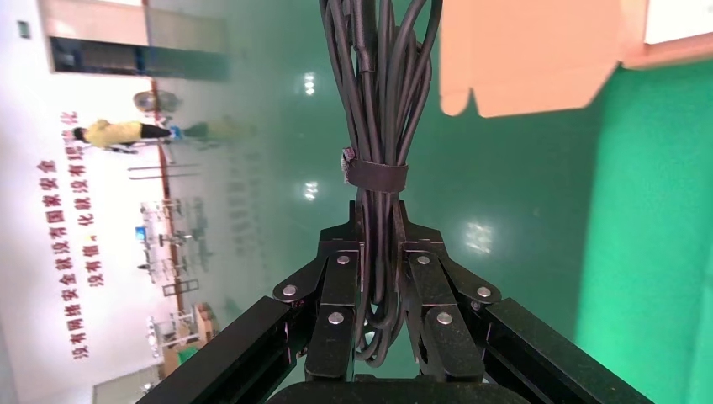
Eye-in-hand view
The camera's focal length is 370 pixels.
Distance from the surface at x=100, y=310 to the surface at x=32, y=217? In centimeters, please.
136.9cm.
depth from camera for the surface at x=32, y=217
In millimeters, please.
4159mm.
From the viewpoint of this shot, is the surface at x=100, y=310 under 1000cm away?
Yes.
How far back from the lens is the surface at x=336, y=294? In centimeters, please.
10.6cm.
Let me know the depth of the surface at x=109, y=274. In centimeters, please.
463.2cm.
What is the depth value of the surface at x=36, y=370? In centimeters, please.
445.5cm.
